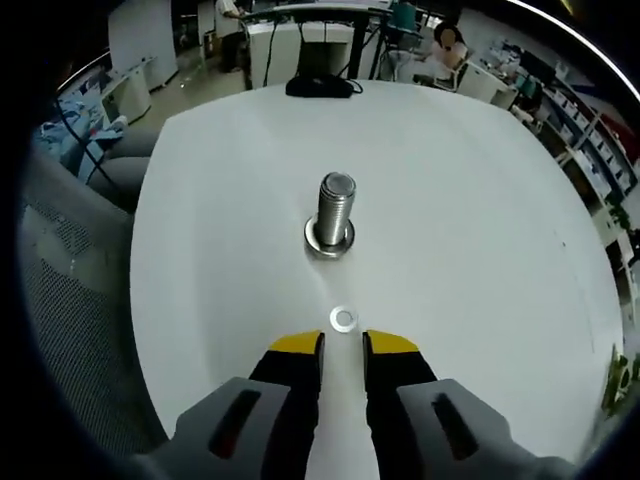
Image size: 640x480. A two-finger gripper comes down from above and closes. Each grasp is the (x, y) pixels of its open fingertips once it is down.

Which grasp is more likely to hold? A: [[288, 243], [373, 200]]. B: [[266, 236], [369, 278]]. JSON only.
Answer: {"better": "A", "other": "misses"}

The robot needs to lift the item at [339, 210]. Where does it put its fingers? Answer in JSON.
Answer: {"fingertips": [[300, 212], [365, 223]]}

